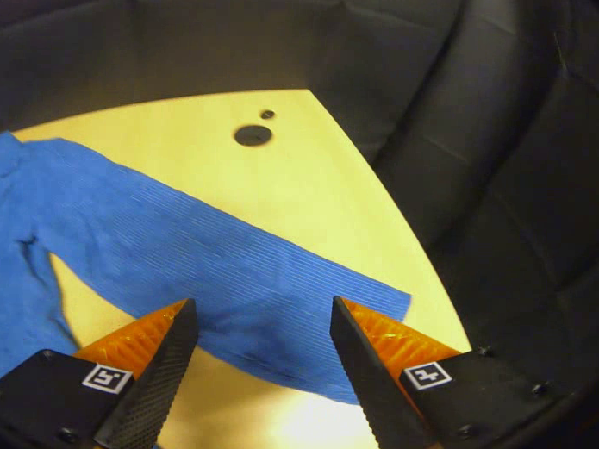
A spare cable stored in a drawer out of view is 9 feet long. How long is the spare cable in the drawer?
9 feet
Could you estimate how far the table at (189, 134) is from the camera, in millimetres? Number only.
340
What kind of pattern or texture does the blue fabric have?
It has fine parallel ridges or lines running along it.
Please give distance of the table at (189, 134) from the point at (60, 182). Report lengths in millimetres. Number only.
194
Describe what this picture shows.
A gripper with two black and orange fingers is over a light wooden table with a blue cloth lying on it, and there is dark padded material around the table.
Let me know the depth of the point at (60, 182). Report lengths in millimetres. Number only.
243
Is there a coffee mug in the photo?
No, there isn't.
